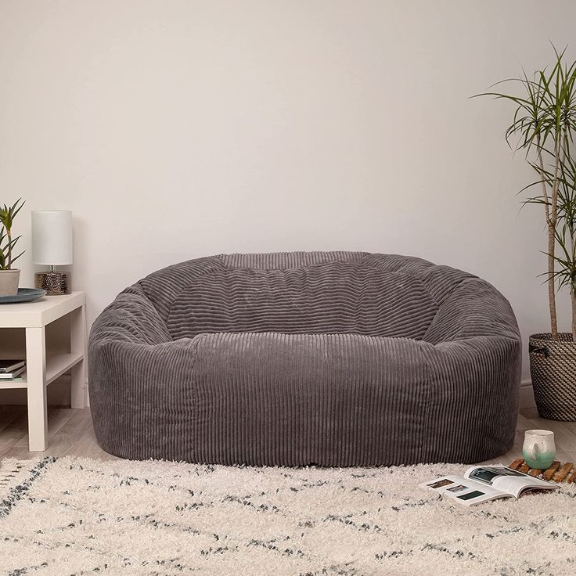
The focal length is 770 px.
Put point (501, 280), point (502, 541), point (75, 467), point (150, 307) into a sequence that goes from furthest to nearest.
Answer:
point (501, 280)
point (150, 307)
point (75, 467)
point (502, 541)

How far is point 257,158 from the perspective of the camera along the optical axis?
3.98 meters

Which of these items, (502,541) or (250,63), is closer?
(502,541)

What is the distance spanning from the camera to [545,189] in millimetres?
3658

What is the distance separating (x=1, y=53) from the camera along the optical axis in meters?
3.81

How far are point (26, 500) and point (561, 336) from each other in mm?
2681

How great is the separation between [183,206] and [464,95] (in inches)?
62.1

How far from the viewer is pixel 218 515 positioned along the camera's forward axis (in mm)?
2283

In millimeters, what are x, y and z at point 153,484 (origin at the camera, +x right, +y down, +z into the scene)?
(-444, 648, 2545)

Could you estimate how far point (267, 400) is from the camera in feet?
9.09

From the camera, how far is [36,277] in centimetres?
369

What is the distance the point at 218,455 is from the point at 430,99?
2242 mm

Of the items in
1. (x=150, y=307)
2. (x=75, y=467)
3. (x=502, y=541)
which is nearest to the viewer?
(x=502, y=541)

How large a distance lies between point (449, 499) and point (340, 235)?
6.25 ft

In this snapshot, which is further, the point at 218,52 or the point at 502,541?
the point at 218,52

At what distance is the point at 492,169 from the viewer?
162 inches

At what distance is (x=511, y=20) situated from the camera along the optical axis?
13.3ft

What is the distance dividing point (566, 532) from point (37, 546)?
1.43 m

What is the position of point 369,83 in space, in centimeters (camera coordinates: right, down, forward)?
(42, -106, 400)

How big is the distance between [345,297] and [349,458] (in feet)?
3.34

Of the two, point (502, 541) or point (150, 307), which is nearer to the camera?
point (502, 541)

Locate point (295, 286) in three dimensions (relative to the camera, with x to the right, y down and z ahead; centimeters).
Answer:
(4, -1, 366)

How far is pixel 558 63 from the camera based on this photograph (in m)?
3.65
